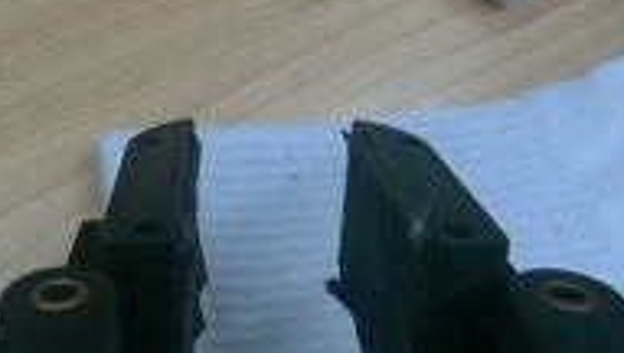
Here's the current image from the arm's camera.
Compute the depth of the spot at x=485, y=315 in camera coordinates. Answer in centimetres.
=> 7.7 cm
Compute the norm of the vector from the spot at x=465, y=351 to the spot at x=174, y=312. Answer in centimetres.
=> 3.1 cm
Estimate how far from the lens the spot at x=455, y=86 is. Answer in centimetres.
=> 17.1 cm
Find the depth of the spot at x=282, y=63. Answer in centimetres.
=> 16.8 cm
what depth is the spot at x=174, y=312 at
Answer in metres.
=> 0.075 m
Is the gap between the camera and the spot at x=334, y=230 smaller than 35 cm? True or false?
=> True
